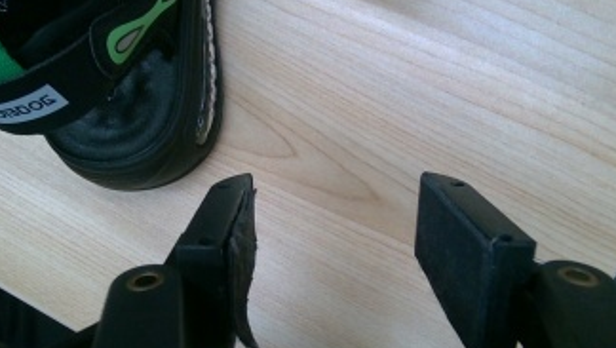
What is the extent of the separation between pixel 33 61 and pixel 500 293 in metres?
0.120

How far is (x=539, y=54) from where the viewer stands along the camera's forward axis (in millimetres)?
173

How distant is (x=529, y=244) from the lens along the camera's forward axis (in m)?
0.070

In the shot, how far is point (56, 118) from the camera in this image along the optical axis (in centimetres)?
11.8

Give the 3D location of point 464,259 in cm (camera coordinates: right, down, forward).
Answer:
(3.0, 1.6, 7.8)

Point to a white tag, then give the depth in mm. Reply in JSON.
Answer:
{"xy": [19, 105], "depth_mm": 110}

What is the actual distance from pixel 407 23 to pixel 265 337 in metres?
0.150

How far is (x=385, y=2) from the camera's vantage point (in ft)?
0.586

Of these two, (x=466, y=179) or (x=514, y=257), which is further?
(x=466, y=179)

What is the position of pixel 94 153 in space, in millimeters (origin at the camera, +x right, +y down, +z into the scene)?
(-81, -8, 154)

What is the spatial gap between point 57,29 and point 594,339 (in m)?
0.130

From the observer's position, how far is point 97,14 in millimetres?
115

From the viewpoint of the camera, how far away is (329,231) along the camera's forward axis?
179mm

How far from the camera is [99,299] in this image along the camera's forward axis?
18.7 centimetres

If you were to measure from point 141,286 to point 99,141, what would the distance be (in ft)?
0.344

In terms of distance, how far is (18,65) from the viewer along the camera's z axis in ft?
0.336

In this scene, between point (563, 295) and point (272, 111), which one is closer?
point (563, 295)
